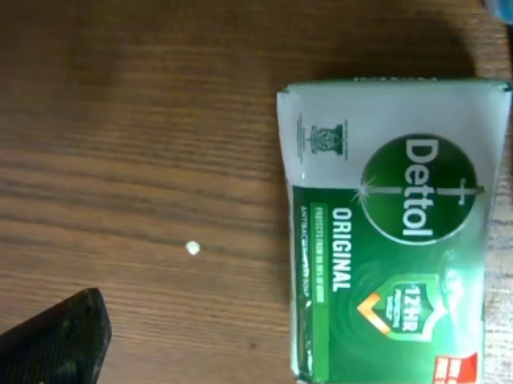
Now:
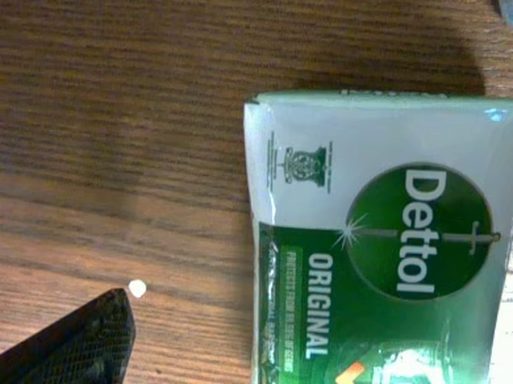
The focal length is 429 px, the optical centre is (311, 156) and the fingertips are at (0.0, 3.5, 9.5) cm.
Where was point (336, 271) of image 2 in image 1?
[355, 221]
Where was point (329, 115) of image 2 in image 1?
[344, 99]
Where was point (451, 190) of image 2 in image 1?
[443, 153]
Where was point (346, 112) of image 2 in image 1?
[357, 96]
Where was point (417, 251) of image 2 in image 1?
[418, 203]
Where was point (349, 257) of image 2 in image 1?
[364, 210]
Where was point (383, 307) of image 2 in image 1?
[392, 248]
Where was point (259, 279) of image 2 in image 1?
[294, 231]
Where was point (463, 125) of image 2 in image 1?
[450, 102]
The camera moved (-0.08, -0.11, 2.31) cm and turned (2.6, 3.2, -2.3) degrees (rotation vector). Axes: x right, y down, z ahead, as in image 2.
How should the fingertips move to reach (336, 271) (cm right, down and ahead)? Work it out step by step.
Same point in image 1: (355, 221)
Lens distortion: small
Without the rotation = (355, 221) rotated by (-2.6, -3.2, 2.3) degrees = (328, 242)
Parallax in y = 242 - 271 = -29 px
Pixels from centre = 242 - 156 = 86 px
Depth = (focal length * move down - pixels from centre * move ahead) / parallax = (429 * (-0.11) - 86 * 2.31) / (-29) = (-47.19 - 198.66) / (-29) = -245.85 / (-29) = 8.5 cm
Right of the camera = (x - centre x) * depth / focal length = (336 - 311) * 8.5 / 429 = 0.5 cm
Down from the camera = (y - centre y) * depth / focal length = (271 - 156) * 8.5 / 429 = 2.3 cm
Offset = (right, down, depth) - fingertips = (0.5, 2.3, 8.5) - (0.0, 3.5, 9.5) = (0.5, -1.2, -1.0) cm
Between the fingers? maybe
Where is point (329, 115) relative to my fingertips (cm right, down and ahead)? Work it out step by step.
Same point in image 1: (344, 99)
Lens distortion: small
Without the rotation = (344, 99) rotated by (-2.6, -3.2, 2.3) degrees = (322, 120)
Parallax in x = 322 - 329 = -7 px, too small to triangulate
Estimated depth: about 7.9 cm
Right of the camera = (x - centre x) * depth / focal length = (329 - 311) * 7.9 / 429 = 0.3 cm
Down from the camera = (y - centre y) * depth / focal length = (115 - 156) * 7.9 / 429 = -0.8 cm
Offset = (right, down, depth) - fingertips = (0.3, -0.8, 7.9) - (0.0, 3.5, 9.5) = (0.3, -4.3, -1.6) cm
Between the fingers? no
